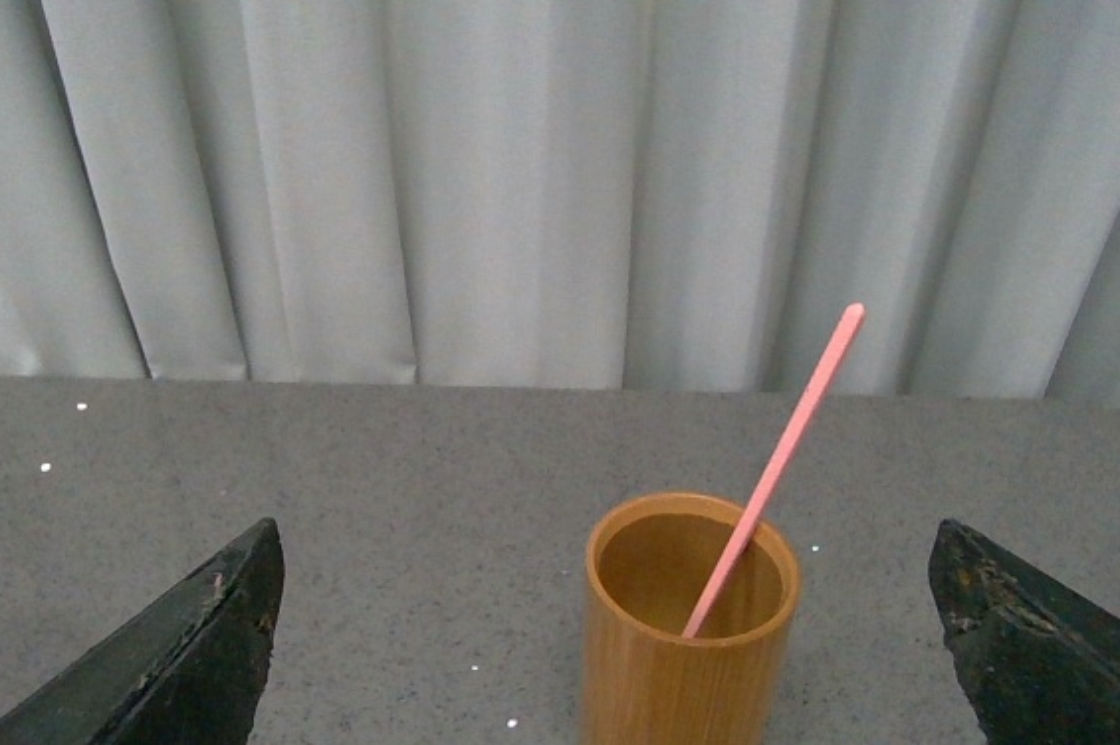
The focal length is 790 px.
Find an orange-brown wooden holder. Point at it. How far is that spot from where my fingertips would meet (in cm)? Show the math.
Where the fingertips would meet: at (588, 539), depth ≈ 10.0 cm
Orange-brown wooden holder: at (676, 708), depth ≈ 29.5 cm
Ahead = object depth − fingertip depth = 29.5 − 10.0 = 19.5 cm
Right of the fingertips ≈ 4.9 cm
Down from the fingertips ≈ 10.7 cm
Straight-line distance = √(ahead² + right² + down²) = √(19.5² + 4.9² + 10.7²) = 22.8 cm
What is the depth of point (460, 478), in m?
0.548
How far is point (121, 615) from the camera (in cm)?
44.6
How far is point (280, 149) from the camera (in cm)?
53.9
